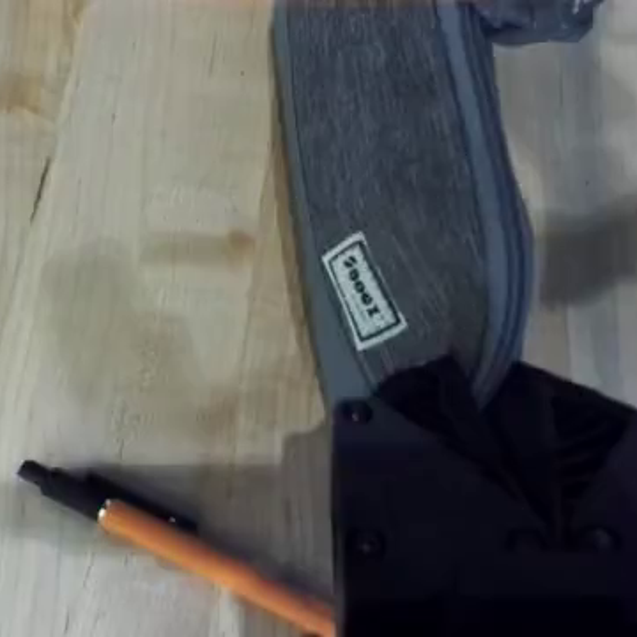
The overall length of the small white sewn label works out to 0.036 metres.
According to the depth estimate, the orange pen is 0.220 metres from the camera.
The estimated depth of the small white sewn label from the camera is 0.221 metres.
